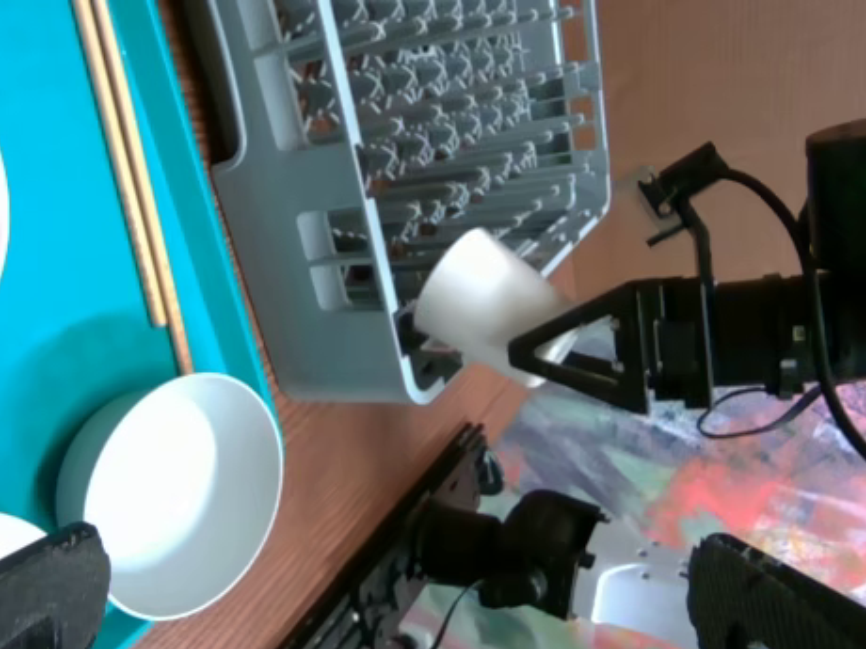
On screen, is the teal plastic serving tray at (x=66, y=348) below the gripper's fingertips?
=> No
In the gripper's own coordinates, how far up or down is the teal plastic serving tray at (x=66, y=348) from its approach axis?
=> Down by 6.0 centimetres
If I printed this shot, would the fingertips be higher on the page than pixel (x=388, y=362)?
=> No
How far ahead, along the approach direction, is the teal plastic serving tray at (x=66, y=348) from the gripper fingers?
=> 18.9 centimetres
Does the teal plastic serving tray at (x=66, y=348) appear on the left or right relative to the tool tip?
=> Left
